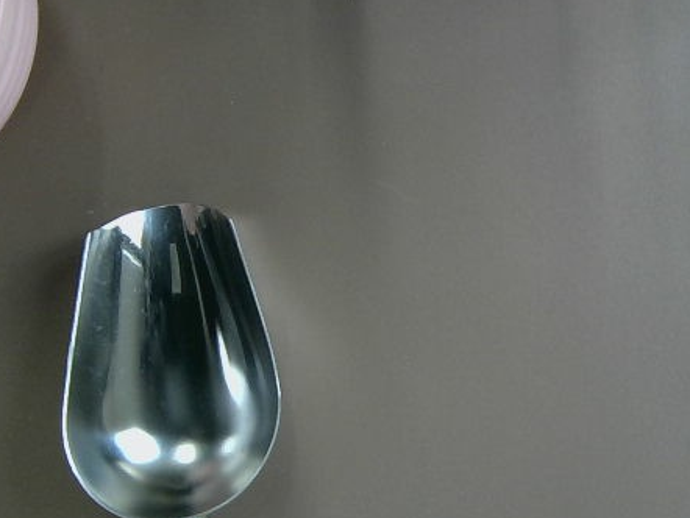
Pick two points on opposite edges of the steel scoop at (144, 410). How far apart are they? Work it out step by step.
True size ≈ 9.7 cm
Edge pixels: (63, 410), (280, 410)
Size in the image = 280 - 63 = 217 px
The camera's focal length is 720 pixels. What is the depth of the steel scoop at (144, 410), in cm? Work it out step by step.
Depth = focal length × true size / size in the image = 720 × 9.7 / 217 = 32.2 cm
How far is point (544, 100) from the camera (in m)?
0.374
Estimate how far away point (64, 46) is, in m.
0.361
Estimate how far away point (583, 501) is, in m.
0.372
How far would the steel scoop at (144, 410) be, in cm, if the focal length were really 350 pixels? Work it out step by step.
Depth = focal length × true size / size in the image = 350 × 9.7 / 217 = 15.6 cm
